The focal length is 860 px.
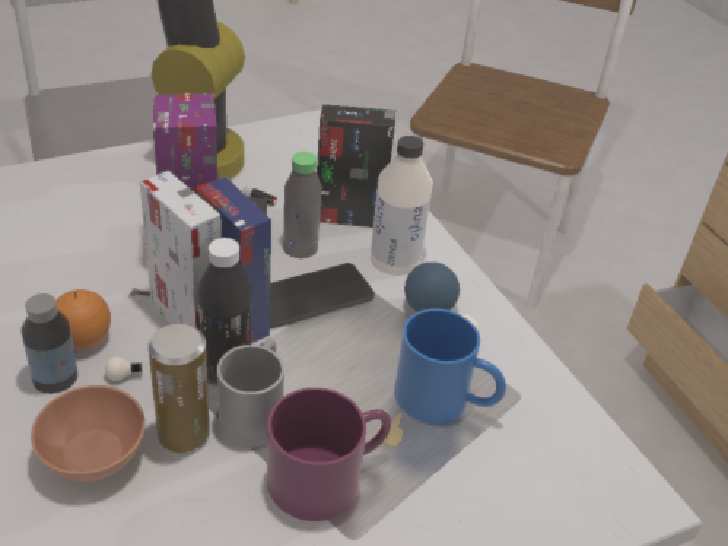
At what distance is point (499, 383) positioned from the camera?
0.882 meters

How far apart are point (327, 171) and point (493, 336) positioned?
0.974ft

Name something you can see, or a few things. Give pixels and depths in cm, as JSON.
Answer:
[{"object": "bottle", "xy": [401, 210], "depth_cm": 103.1}, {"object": "mug", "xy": [435, 380], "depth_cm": 87.6}, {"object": "phone", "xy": [317, 294], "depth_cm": 104.3}]

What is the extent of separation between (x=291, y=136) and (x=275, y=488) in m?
0.664

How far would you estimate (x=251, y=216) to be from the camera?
0.887 metres

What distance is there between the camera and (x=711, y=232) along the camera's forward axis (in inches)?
76.19

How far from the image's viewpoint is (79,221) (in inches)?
44.38

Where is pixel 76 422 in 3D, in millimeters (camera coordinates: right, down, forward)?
(-290, 151, 859)

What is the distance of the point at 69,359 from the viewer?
88.8cm

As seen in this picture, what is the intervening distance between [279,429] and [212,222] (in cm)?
21.7

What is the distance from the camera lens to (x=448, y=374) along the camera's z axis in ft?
2.857

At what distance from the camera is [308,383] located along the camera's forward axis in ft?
3.097

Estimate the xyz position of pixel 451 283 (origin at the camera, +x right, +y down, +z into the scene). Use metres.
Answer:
(0.100, 0.012, 1.007)

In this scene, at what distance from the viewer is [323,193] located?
1135 millimetres
